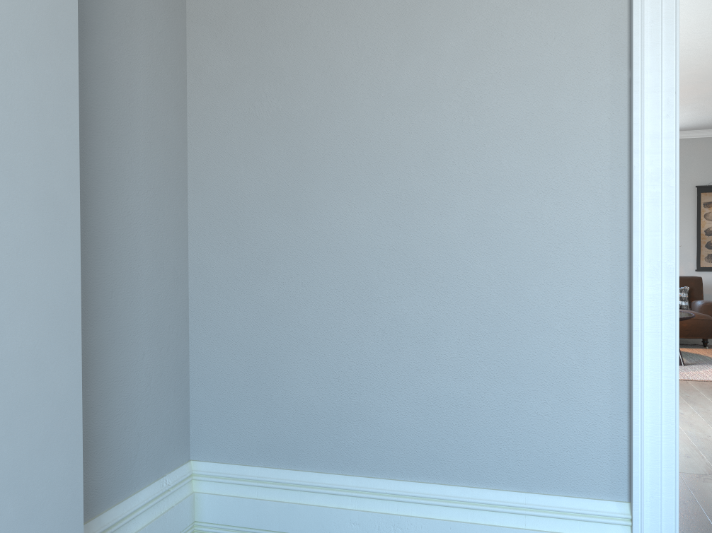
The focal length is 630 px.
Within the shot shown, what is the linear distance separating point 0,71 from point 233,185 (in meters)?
1.14

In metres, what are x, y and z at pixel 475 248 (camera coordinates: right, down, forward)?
(0.39, -0.06, 2.06)

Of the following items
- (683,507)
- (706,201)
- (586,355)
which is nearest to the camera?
(586,355)

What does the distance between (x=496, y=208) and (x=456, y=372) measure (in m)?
0.55

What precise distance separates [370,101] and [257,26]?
51 cm

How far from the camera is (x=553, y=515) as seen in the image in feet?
6.49

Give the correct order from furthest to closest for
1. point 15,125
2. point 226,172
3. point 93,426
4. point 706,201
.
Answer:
point 706,201, point 226,172, point 93,426, point 15,125

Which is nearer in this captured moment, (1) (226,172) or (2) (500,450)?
(2) (500,450)

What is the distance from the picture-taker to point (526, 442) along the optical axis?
2024 millimetres

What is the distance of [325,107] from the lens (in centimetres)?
219

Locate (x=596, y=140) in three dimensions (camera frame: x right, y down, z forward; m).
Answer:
(0.75, -0.39, 1.95)

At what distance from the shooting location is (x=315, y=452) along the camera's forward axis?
2.22 metres

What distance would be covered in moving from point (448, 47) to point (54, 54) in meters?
1.24

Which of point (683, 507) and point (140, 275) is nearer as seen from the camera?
point (140, 275)

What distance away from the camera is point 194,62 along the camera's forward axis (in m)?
2.32

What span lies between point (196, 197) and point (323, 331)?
2.28ft

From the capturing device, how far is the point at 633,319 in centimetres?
189

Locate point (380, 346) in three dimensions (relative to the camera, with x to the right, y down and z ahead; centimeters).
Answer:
(8, 27, 215)

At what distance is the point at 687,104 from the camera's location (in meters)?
6.86

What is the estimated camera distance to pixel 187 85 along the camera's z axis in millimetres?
2334

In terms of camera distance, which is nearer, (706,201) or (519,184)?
(519,184)

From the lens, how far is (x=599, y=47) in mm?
1939

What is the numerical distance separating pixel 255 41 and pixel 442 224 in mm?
952
